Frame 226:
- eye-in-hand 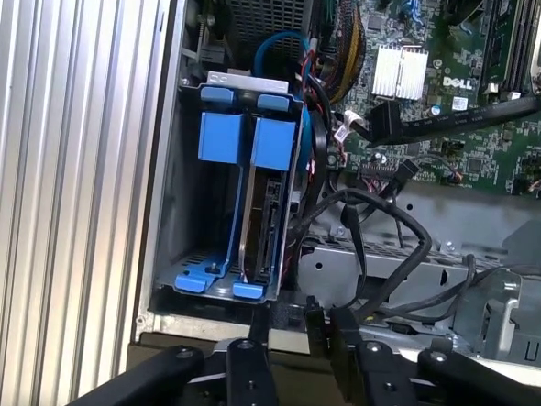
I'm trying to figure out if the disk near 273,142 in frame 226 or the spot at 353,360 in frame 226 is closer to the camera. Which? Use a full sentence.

Of the two, the disk near 273,142 in frame 226 and the spot at 353,360 in frame 226, the one nearest the camera is the spot at 353,360 in frame 226.

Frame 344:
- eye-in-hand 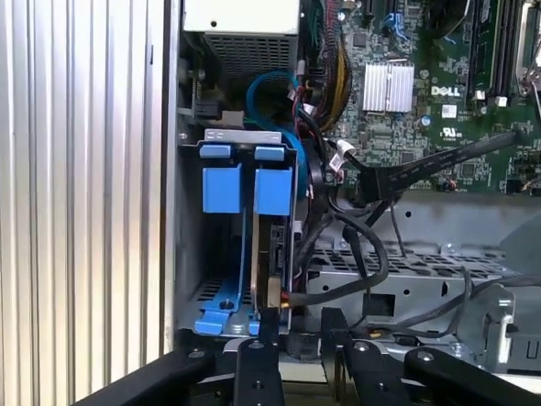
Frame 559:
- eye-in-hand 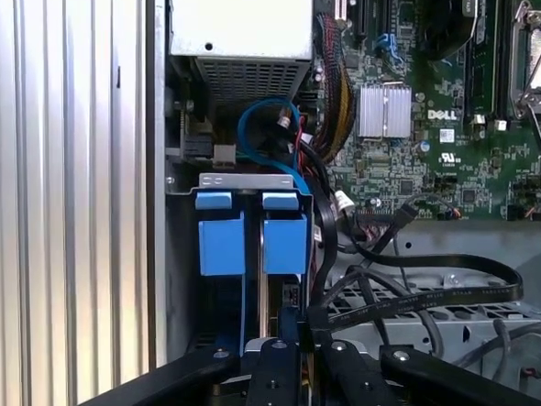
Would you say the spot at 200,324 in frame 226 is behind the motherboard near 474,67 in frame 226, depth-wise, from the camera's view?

nope

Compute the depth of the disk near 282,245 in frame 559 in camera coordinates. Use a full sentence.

The camera is separated from the disk near 282,245 in frame 559 by 17.1 centimetres.

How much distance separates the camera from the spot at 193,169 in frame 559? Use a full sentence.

The spot at 193,169 in frame 559 lies at roughly 19.7 centimetres from the camera.

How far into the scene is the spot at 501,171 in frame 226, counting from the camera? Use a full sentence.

Along the camera's viewing axis, the spot at 501,171 in frame 226 is 32.8 centimetres out.

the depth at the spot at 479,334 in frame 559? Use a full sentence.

The spot at 479,334 in frame 559 is at a depth of 23.8 centimetres.

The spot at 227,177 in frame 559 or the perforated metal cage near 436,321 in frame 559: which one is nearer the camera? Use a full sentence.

Comparing the spot at 227,177 in frame 559 with the perforated metal cage near 436,321 in frame 559, the nearer to the camera is the spot at 227,177 in frame 559.

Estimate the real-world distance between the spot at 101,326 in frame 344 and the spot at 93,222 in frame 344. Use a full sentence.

distance from the spot at 101,326 in frame 344 to the spot at 93,222 in frame 344 is roughly 11.1 centimetres

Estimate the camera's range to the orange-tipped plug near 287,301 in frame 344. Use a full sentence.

The depth of the orange-tipped plug near 287,301 in frame 344 is 21.2 centimetres.

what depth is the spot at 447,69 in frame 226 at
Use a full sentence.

Along the camera's viewing axis, the spot at 447,69 in frame 226 is 32.3 centimetres out.

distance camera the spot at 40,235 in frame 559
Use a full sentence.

The z-distance from the camera to the spot at 40,235 in frame 559 is 31.2 centimetres.

